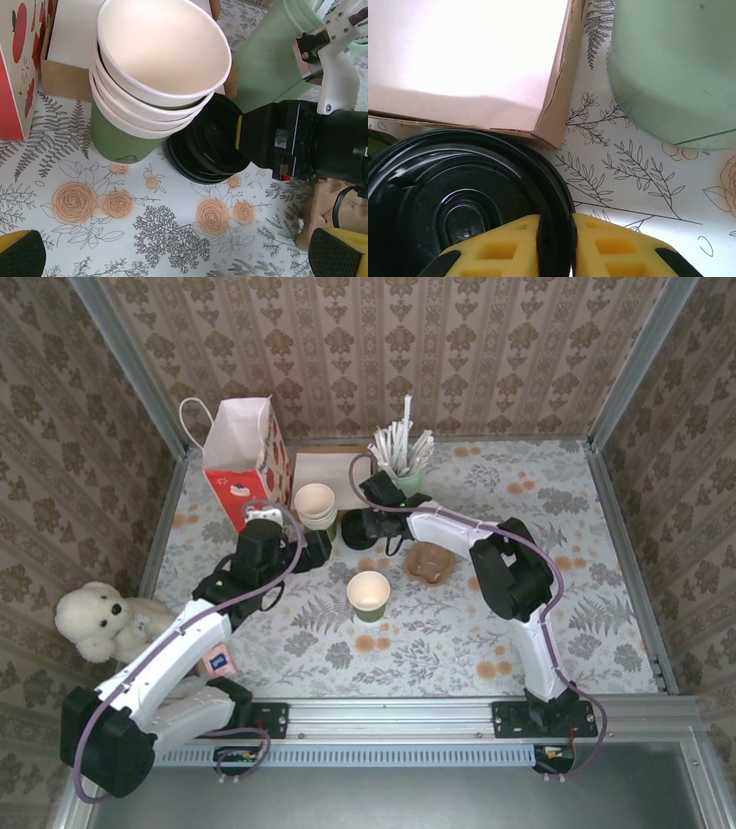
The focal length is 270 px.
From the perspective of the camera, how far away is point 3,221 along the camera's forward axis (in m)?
0.223

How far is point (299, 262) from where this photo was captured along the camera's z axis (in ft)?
1.062

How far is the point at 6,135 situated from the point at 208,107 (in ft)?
0.667

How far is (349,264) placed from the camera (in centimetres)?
7.6

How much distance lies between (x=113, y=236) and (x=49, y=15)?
9.59 inches

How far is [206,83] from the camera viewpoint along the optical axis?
19.3 centimetres

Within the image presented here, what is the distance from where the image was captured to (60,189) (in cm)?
25.3

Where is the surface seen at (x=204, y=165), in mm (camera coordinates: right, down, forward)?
(21, 27, 281)

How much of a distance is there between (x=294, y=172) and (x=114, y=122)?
0.143m

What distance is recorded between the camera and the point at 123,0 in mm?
175

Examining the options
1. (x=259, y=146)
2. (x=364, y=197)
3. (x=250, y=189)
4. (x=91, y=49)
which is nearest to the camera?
(x=364, y=197)

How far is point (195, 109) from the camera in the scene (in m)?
0.178

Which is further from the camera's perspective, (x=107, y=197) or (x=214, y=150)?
(x=214, y=150)

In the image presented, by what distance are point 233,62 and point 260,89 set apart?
5.3 cm

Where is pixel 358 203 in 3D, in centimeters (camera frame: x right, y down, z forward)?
(21.8, 8.2, 34.8)

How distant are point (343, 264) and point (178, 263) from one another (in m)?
0.215

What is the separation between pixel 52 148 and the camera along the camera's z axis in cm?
26.6

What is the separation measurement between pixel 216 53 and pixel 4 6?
0.132 m

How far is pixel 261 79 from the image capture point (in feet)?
1.084

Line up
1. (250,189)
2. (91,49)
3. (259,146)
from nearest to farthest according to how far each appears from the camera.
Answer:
(259,146)
(91,49)
(250,189)

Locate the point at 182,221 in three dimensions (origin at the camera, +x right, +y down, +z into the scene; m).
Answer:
(-0.001, 0.088, 0.288)

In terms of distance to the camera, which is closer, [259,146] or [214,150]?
[259,146]

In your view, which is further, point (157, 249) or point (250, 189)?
point (250, 189)
